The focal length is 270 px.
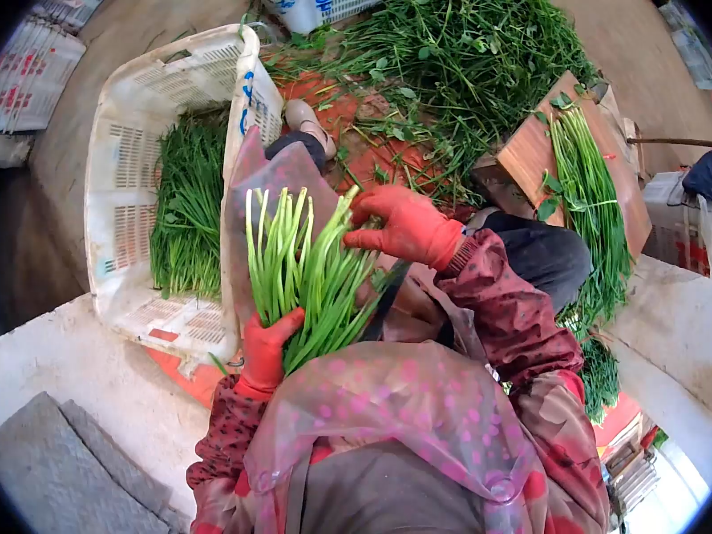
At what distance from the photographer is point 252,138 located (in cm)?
40.1

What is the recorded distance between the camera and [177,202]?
0.645 meters

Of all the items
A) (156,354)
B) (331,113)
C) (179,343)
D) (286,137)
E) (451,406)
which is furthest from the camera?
(156,354)

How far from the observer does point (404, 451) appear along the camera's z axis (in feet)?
0.601

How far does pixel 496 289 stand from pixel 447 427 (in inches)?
5.94

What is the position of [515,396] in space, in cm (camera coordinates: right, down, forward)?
(19.4, 15.8, 26.4)

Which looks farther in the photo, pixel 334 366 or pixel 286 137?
pixel 286 137

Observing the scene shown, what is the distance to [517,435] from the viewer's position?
0.574 feet

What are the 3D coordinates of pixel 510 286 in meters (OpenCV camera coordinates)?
(0.168, 0.021, 0.262)

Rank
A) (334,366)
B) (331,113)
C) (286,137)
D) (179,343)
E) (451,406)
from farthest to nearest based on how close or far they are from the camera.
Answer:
(331,113) > (286,137) > (179,343) > (334,366) > (451,406)

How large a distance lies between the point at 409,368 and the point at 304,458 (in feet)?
0.467

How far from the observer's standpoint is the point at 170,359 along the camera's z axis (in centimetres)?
85.2

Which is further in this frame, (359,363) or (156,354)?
(156,354)

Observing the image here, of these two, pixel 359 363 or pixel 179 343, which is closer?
pixel 359 363

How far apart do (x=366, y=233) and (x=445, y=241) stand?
0.305 ft

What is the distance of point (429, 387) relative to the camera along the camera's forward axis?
23.4cm

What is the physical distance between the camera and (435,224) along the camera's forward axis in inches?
11.32

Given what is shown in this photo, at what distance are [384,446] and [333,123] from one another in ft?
2.479

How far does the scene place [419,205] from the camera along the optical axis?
295 millimetres

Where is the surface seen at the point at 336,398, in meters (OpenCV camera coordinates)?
(-0.017, 0.115, 0.220)

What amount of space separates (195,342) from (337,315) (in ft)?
1.281

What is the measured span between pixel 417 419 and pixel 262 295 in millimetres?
221

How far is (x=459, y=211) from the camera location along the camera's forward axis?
29.82 inches
